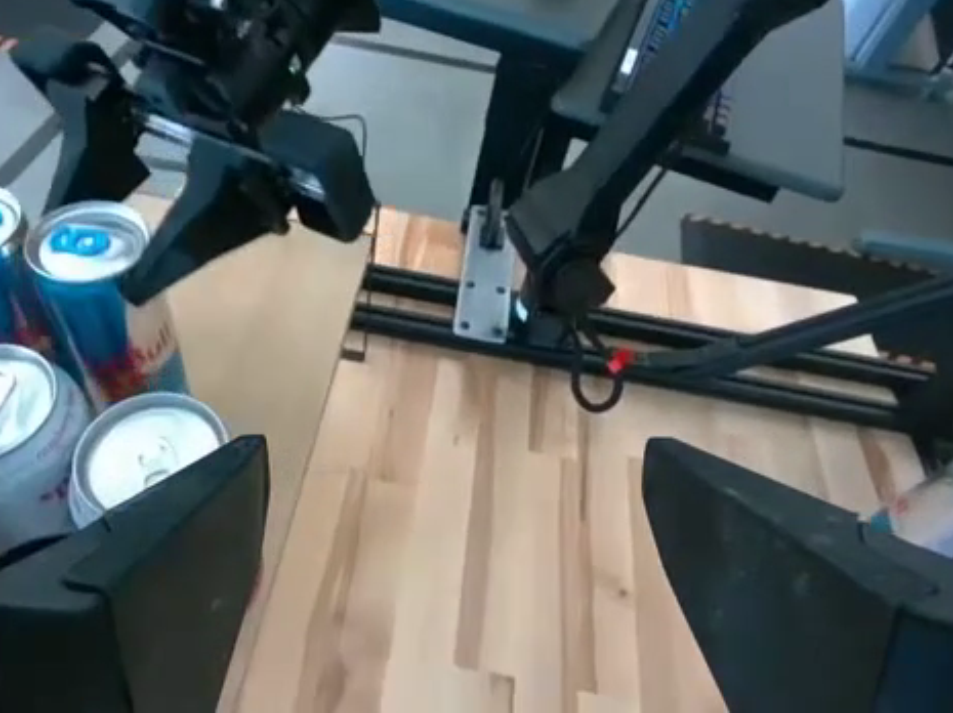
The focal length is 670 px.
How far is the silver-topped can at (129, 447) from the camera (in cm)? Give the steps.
True size ≈ 5.2 cm
Edges: (72, 481), (203, 405)
Size in pixels = √((203 − 72)² + (481 − 405)²) = 151 px
Depth = focal length × true size ÷ size in pixels = 670 × 5.2 ÷ 151 = 23.1 cm
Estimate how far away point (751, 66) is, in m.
0.915
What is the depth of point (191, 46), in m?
0.278
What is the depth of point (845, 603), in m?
0.065
